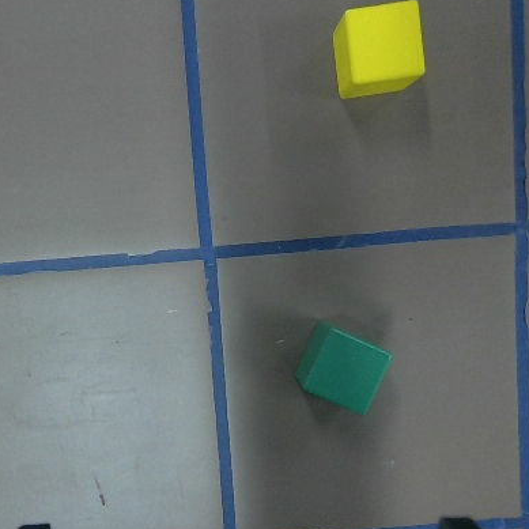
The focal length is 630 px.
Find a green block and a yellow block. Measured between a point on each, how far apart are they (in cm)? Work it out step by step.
Green block: pixel (344, 367), depth ≈ 44.7 cm
Yellow block: pixel (380, 49), depth ≈ 42.5 cm
Gap across the image ≈ 21.8 cm
Depth gap = 44.7 - 42.5 = 2.2 cm
Distance = √(gap across the image² + depth gap²) = √(21.8² + 2.2²) = 21.9 cm
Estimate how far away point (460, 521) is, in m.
0.141
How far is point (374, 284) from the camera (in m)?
0.492
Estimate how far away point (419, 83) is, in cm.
47.5
